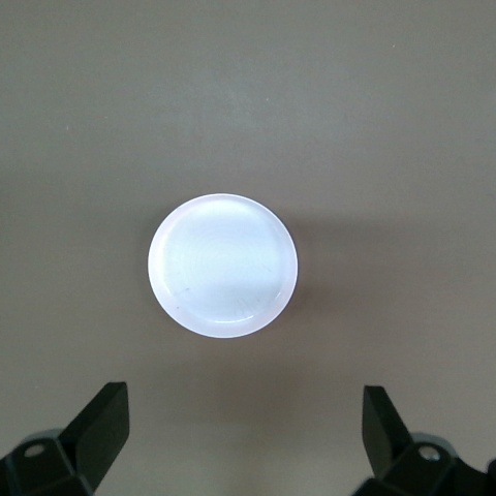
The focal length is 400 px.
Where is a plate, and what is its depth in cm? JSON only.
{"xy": [223, 258], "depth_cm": 51.2}
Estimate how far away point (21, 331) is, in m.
0.525
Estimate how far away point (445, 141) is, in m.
0.490
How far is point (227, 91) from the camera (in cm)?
47.1
